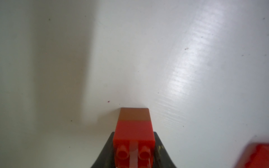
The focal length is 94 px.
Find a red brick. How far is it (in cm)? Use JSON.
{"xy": [134, 131], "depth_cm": 7.3}
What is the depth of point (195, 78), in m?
0.088
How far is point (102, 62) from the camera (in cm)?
8.5
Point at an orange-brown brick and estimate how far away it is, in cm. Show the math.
Location: (134, 114)
Edges: (119, 114), (149, 114)
Apparent span = 149 - 119 = 30 px
Actual span ≈ 3.0 cm
Depth = focal length × actual span / apparent span = 94 × 3.0 / 30 = 9.4 cm
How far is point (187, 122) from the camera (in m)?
0.105
